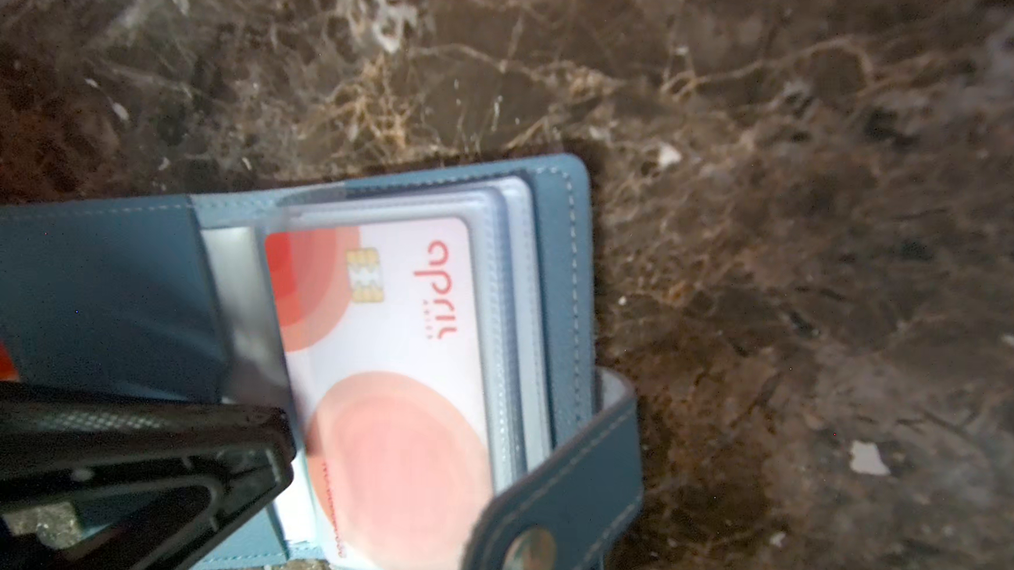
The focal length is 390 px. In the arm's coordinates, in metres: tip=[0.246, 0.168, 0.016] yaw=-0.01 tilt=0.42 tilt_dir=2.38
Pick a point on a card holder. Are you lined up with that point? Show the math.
Card holder: pixel (114, 320)
Going straight down, the gripper lands at: (557, 532)
Offset right in the picture ≈ -0.113 m
Offset up in the picture ≈ 0.050 m
Picture right, in the arm's axes = (cos(yaw), sin(yaw)) = (cos(-0.01), sin(-0.01)) = (1.000, -0.010)
Picture up, in the arm's axes = (-sin(yaw), cos(yaw)) = (0.010, 1.000)
Move = offset right × picture right + offset up × picture up = -0.113 × (1.000, -0.010) + 0.050 × (0.010, 1.000) = (-0.113, 0.051) m
Target = tip + move = (0.246, 0.168) + (-0.113, 0.051) = (0.133, 0.219) m
Length of the move = √((-0.113)² + 0.051²) = 0.124 m
Lined up (within 0.02 m)? 0.124 ≥ 0.02, so no
